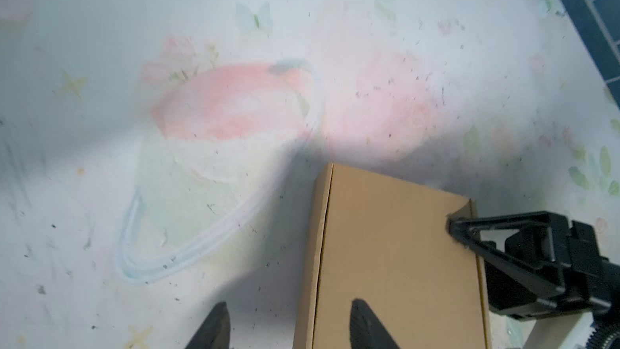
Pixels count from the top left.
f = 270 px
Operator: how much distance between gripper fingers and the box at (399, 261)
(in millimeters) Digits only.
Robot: 171
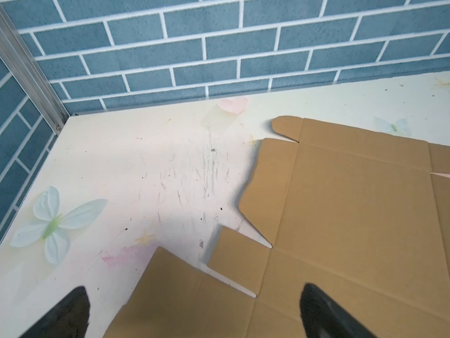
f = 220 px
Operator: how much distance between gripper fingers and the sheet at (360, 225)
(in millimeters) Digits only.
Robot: 213
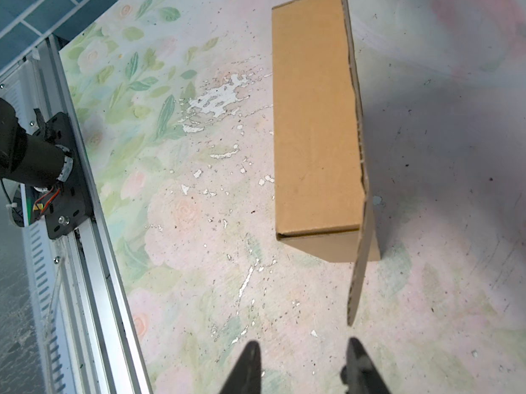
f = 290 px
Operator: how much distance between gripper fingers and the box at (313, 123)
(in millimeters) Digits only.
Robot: 107
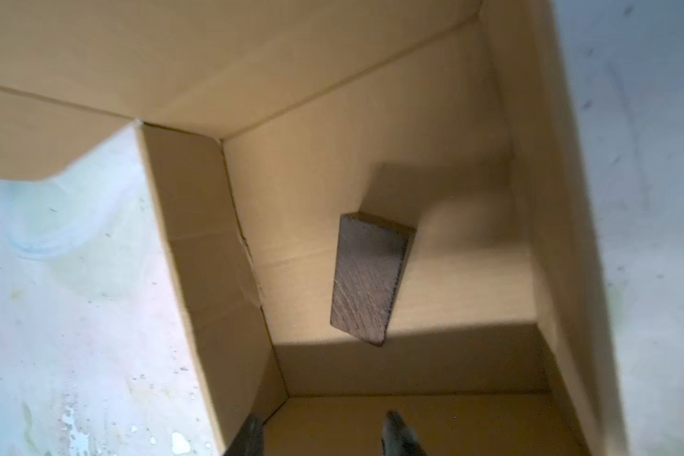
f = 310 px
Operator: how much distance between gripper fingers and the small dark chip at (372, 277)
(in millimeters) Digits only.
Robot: 76
